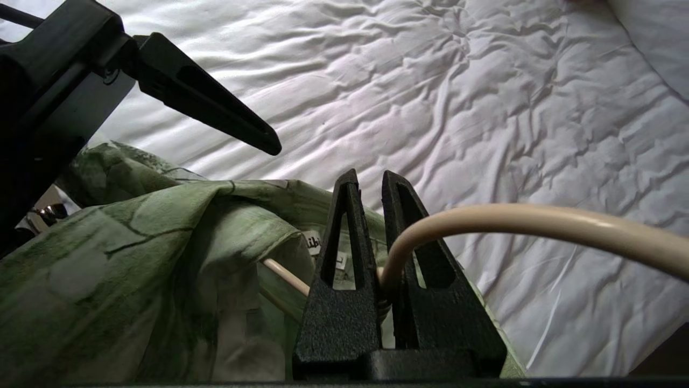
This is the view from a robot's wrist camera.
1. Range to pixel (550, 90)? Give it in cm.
That's 65.2 cm.
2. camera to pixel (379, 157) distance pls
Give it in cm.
Close to 55.7 cm.
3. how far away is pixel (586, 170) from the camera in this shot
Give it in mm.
It's roughly 621 mm from the lens.
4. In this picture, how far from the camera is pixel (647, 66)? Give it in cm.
Close to 71.1 cm.
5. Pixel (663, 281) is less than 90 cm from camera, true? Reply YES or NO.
YES.
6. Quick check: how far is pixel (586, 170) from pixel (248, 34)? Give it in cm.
Approximately 63.3 cm.
